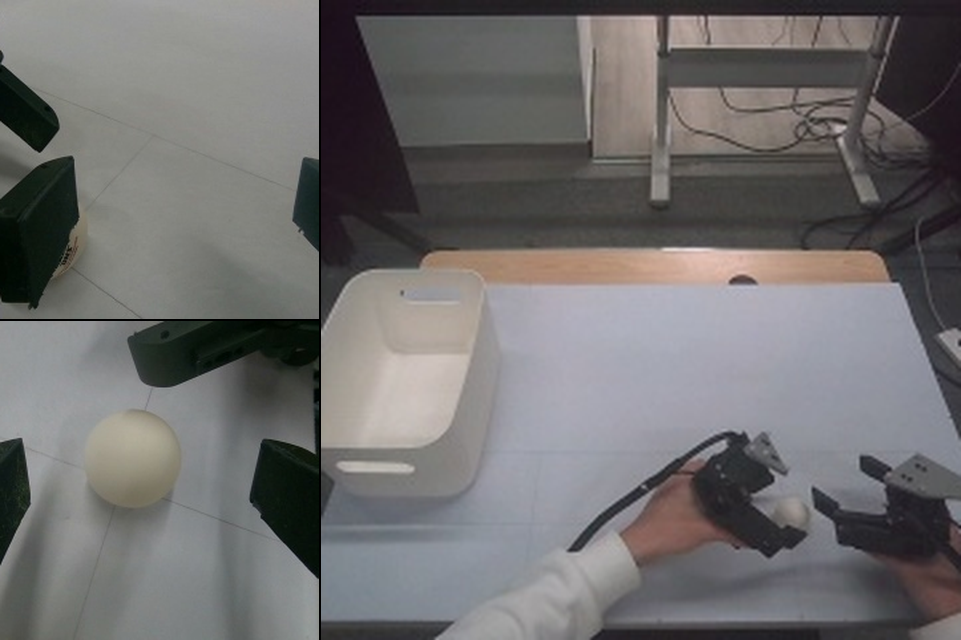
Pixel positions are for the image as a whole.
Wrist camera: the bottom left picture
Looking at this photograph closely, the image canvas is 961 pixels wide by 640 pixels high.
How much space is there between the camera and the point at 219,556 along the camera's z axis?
0.141m

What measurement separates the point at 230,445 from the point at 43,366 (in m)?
0.112

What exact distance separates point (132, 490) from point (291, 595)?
0.095 m

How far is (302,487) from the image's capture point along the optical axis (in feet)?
0.289

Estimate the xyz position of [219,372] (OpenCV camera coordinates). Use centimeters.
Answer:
(3.8, -7.0, 19.1)

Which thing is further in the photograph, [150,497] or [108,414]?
[108,414]

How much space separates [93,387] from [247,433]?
93 millimetres

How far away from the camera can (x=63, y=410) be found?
142 mm

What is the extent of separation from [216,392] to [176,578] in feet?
0.375

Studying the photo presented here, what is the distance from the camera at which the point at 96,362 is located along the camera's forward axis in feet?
0.530

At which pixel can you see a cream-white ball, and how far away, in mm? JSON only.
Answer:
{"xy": [133, 458], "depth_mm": 105}

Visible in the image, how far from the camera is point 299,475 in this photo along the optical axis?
0.089 meters

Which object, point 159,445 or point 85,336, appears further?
point 85,336

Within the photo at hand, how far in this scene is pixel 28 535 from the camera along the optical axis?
0.373 ft

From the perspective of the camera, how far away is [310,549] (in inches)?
3.40

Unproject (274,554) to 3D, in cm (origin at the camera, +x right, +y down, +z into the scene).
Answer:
(5.6, 3.7, 15.1)

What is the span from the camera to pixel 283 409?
0.197 metres

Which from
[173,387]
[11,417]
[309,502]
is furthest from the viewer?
[173,387]
